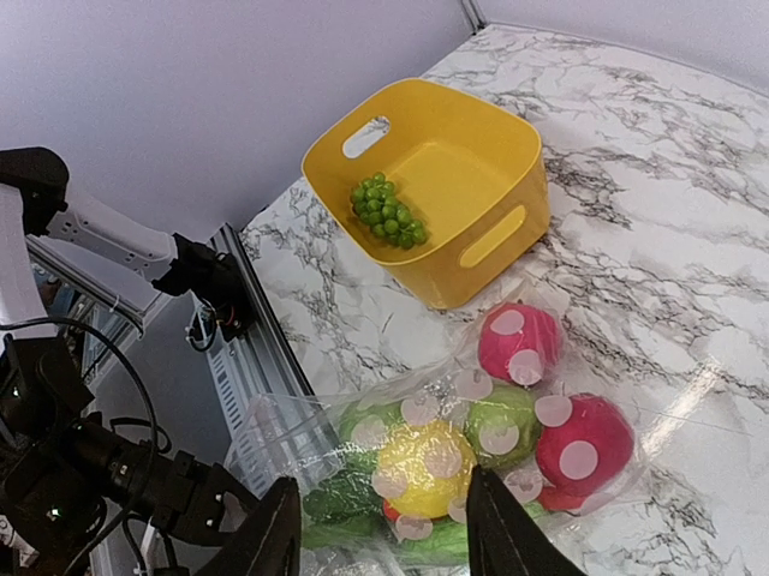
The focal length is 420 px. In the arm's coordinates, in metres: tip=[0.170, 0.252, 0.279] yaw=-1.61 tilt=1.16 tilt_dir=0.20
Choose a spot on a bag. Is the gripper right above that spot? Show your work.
Bag: at (434, 457)
Going straight down, the gripper lands at: (534, 521)
Gap right in the picture: about -0.050 m
Gap up in the picture: about 0.049 m
Picture right, in the arm's axes = (cos(yaw), sin(yaw)) = (cos(-1.61), sin(-1.61)) = (-0.039, -0.999)
Picture up, in the arm's axes = (-sin(yaw), cos(yaw)) = (0.999, -0.039)
Move = gap right * picture right + gap up * picture up = -0.050 * (-0.039, -0.999) + 0.049 * (0.999, -0.039) = (0.051, 0.048) m
Target = tip + move = (0.170, 0.252) + (0.051, 0.048) = (0.221, 0.300) m
Length of the move = sqrt(0.051^2 + 0.048^2) = 0.070 m
Lined up (within 0.02 m)? 0.070 >= 0.02, so no
